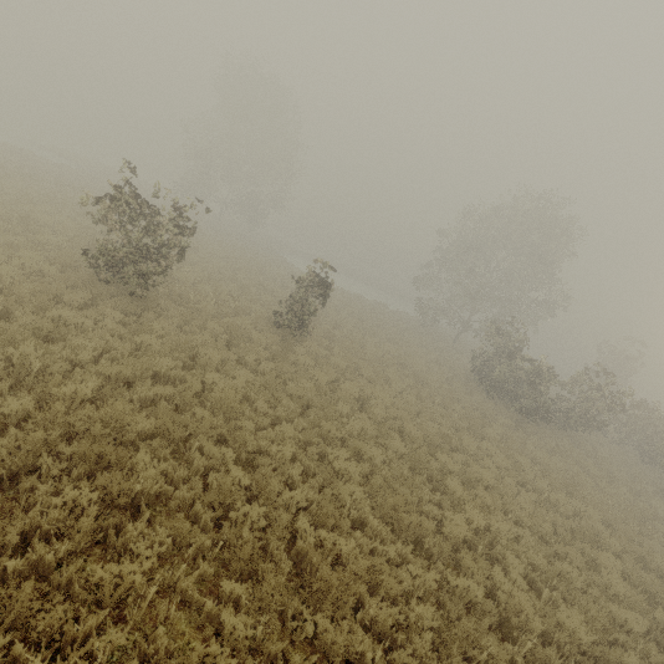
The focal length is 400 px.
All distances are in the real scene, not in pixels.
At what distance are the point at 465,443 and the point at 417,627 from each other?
8.30 m

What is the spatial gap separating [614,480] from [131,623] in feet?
66.0

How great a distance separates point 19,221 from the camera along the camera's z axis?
45.8ft

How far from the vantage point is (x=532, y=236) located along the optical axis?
3091 cm

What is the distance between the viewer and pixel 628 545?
11525 mm

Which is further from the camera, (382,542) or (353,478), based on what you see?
(353,478)

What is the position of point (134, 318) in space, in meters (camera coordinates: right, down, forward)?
(-5.65, -0.39, 11.04)

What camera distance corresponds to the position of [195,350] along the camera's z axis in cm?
1095

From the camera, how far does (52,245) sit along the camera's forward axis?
43.9 ft

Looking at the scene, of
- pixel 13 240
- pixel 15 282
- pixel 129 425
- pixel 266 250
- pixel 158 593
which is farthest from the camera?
pixel 266 250

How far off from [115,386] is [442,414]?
11741 millimetres

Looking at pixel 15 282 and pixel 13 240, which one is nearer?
pixel 15 282

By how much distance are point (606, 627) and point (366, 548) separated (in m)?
4.47

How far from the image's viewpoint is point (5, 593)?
4128 millimetres

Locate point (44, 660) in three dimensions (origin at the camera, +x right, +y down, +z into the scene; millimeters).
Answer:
(-2686, 3052, 3706)

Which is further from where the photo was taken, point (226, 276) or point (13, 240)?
point (226, 276)

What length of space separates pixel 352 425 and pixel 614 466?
17.0m

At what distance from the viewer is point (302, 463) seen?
8744 millimetres

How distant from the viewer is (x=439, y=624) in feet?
21.1

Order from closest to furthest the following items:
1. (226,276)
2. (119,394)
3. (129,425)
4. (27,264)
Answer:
1. (129,425)
2. (119,394)
3. (27,264)
4. (226,276)

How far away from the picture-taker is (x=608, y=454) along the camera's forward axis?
21.9 meters
